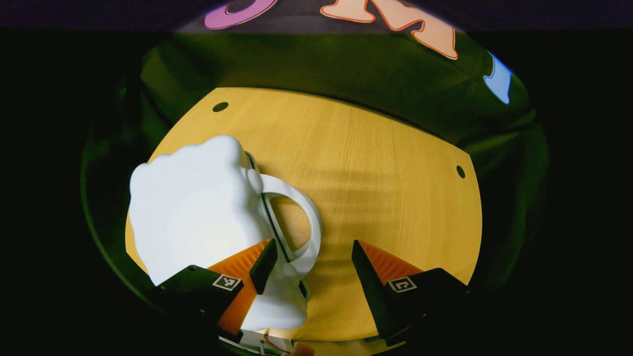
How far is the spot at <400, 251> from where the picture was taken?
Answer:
~26.8 cm
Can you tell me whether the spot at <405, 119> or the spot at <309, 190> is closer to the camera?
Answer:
The spot at <309, 190>
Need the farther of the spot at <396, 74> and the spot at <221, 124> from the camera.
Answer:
The spot at <221, 124>
